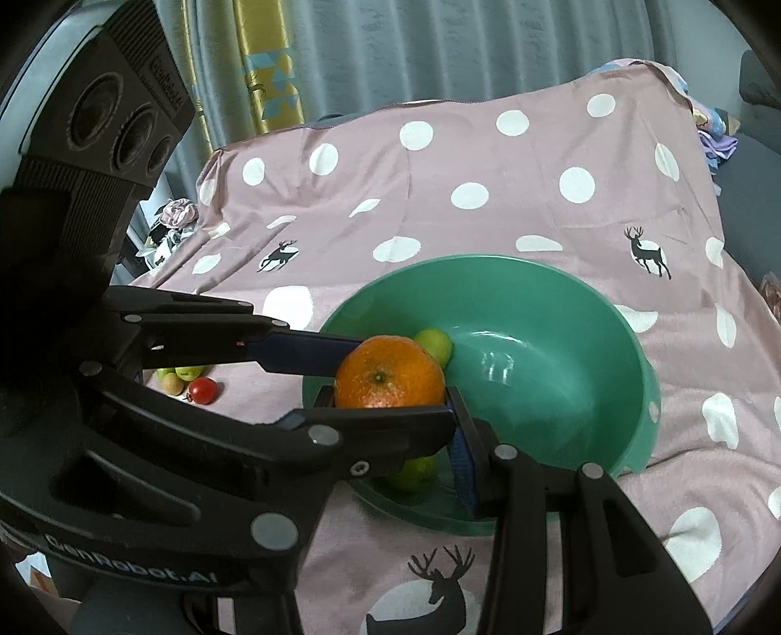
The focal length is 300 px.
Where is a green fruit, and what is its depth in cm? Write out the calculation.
Pixel: (432, 340)
Endpoints: (423, 330), (450, 356)
Size in pixels = sqrt((450 - 423)^2 + (356 - 330)^2) = 37 px
Real size: about 3.0 cm
Depth = focal length * real size / size in pixels = 300 * 3.0 / 37 = 24.3 cm
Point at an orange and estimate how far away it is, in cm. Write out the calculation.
Pixel: (389, 371)
Endpoints: (337, 371), (441, 371)
Size in pixels = 441 - 337 = 104 px
Real size: about 3.8 cm
Depth = focal length * real size / size in pixels = 300 * 3.8 / 104 = 11.0 cm
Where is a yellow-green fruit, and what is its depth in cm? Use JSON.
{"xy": [188, 373], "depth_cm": 26.7}
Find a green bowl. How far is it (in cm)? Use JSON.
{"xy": [546, 360], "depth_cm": 22.5}
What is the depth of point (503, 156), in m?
0.481
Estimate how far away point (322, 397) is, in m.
0.104
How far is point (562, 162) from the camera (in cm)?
42.7
